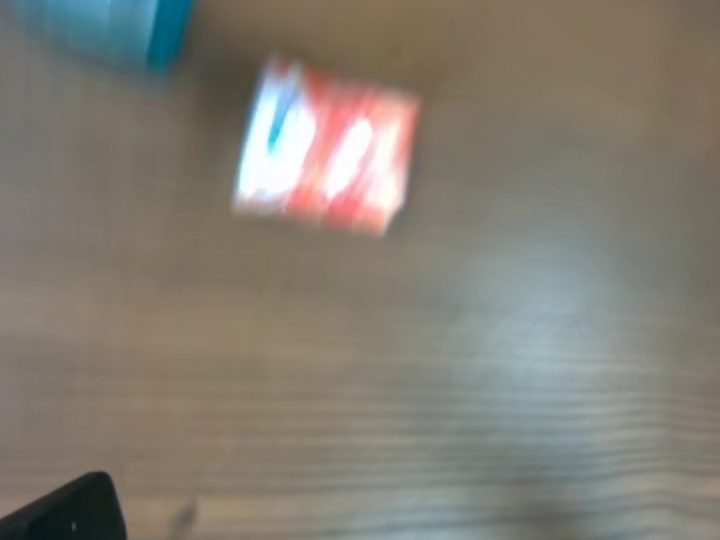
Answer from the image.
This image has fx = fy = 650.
**Question:** Depth-wise, how much farther is the spot at pixel (x=545, y=71) than the spot at pixel (x=213, y=171)? Answer in a sentence.
**Answer:** Depth difference is 6.3 cm.

**Question:** Depth to the spot at pixel (x=137, y=463), please. Tell me briefly.
**Answer:** Close to 29.1 cm.

**Question:** what is distance between the spot at pixel (x=17, y=267) and the spot at pixel (x=213, y=171)
Answer in a sentence.
**Answer:** It's about 8.5 cm.

**Question:** I'm wondering how far the spot at pixel (x=481, y=431) is from the spot at pixel (x=137, y=463). Answer in a sentence.
**Answer:** That's roughly 17.4 cm.

**Question:** Estimate how far from the lens the spot at pixel (x=481, y=431) is. Answer in a sentence.
**Answer:** The camera is 35.4 cm from the spot at pixel (x=481, y=431).

**Question:** Distance, the spot at pixel (x=283, y=253) to the spot at pixel (x=345, y=139)? Tell me briefly.
**Answer:** Close to 6.2 cm.

